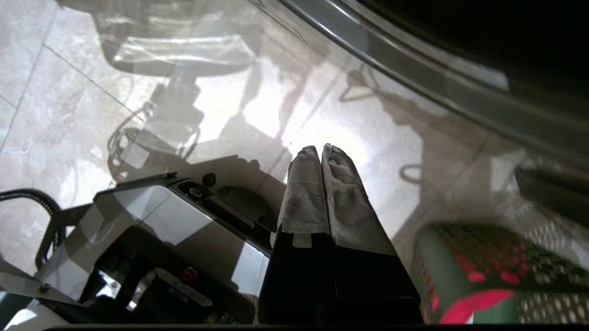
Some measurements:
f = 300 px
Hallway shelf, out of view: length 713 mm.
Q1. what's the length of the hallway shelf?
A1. 713 mm

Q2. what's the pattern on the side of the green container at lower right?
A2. rows of small holes

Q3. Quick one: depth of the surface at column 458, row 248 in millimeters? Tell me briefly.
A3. Roughly 516 millimeters from the viewpoint.

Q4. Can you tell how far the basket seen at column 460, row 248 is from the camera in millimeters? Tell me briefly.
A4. Somewhere near 515 millimeters.

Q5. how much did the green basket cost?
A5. can't tell from the photo

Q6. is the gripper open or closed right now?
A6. It's closed, with the two fingers together.

